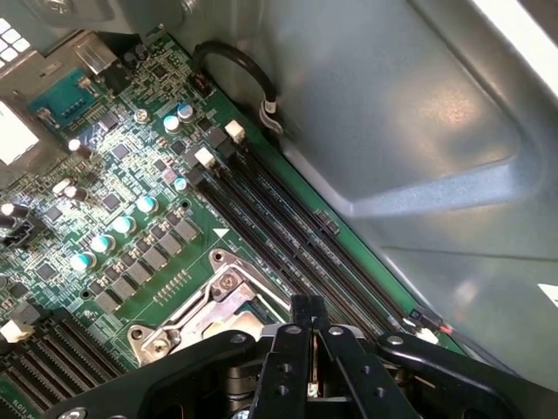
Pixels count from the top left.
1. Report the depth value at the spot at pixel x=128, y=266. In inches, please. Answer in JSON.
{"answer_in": 6.8}
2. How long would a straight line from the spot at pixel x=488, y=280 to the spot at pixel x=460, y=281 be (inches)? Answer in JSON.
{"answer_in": 0.7}
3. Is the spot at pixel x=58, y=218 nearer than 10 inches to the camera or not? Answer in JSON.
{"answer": true}
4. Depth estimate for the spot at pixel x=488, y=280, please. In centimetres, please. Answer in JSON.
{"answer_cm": 11.8}
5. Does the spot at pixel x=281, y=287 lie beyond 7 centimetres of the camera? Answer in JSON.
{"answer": true}
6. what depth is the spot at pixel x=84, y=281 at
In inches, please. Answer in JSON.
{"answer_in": 6.7}
